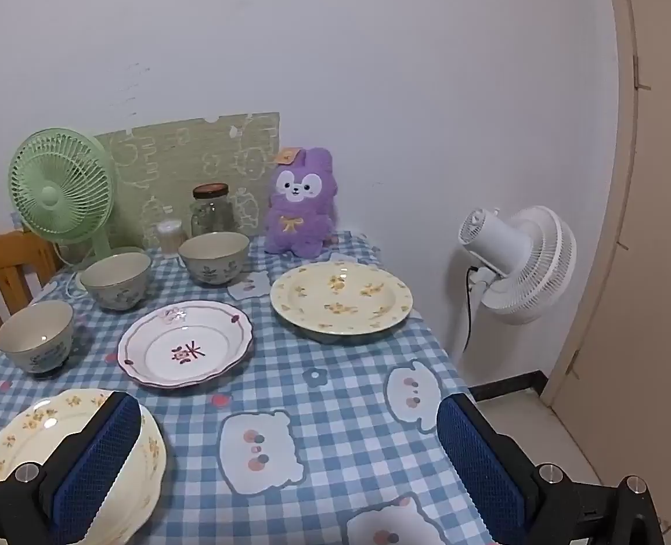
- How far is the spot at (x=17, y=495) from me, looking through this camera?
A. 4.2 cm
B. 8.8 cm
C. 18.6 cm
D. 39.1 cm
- A
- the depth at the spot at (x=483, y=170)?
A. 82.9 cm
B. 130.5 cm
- A
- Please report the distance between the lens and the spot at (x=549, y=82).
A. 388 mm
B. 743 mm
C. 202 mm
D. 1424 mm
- B
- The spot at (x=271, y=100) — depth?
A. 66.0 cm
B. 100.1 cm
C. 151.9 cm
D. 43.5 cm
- A
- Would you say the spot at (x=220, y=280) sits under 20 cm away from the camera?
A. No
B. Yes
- A
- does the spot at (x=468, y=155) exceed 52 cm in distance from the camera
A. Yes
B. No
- A
